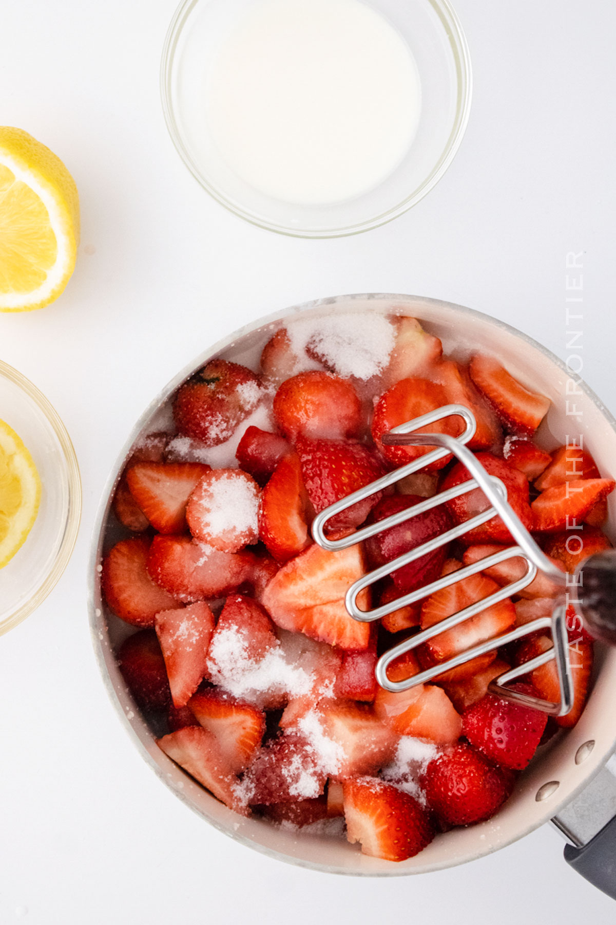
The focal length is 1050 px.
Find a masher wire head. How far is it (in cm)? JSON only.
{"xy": [462, 573], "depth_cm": 31.4}
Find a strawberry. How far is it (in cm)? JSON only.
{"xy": [319, 596], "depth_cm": 33.3}
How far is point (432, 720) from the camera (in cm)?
33.4
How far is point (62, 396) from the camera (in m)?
0.372
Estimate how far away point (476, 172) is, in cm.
38.3
